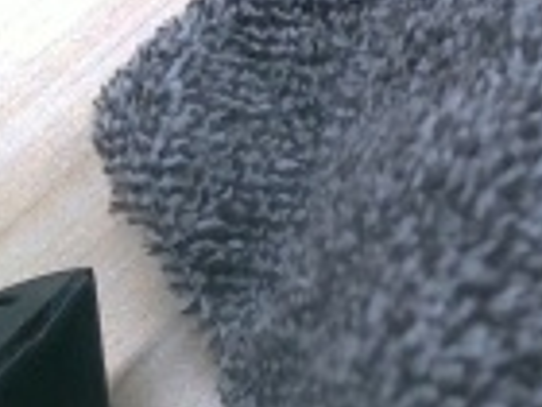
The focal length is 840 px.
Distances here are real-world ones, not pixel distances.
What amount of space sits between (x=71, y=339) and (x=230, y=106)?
0.102 feet

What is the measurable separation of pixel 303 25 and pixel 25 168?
0.055m

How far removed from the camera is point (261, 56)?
0.316 ft

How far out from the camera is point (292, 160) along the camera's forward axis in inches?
3.64

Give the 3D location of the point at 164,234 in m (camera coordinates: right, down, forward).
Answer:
(-0.012, 0.004, 0.099)

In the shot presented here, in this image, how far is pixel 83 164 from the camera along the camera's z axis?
5.04 inches

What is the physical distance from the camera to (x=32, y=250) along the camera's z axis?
121 millimetres

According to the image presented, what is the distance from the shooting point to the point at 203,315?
103 millimetres

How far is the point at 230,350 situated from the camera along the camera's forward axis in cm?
8.9

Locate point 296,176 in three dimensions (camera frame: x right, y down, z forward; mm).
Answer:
(3, -3, 92)

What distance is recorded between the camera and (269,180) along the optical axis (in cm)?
9.4

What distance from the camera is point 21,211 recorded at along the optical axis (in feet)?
0.409

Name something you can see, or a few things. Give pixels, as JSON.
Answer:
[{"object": "cloth", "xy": [516, 304]}]

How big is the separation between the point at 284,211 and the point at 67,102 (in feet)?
0.184
